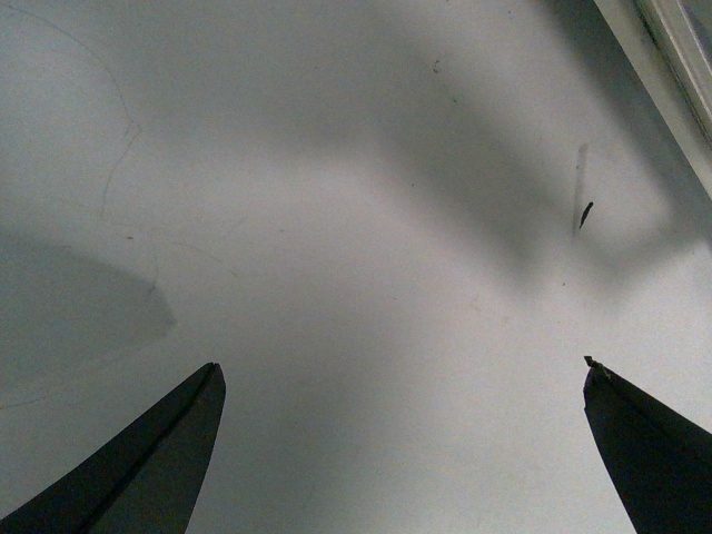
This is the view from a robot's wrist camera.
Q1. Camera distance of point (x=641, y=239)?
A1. 216 mm

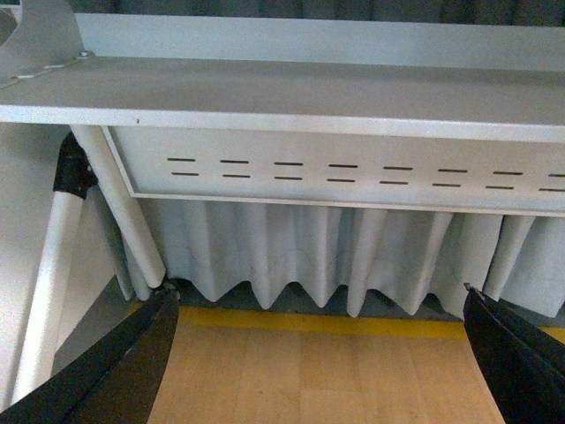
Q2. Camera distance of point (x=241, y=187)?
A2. 587 mm

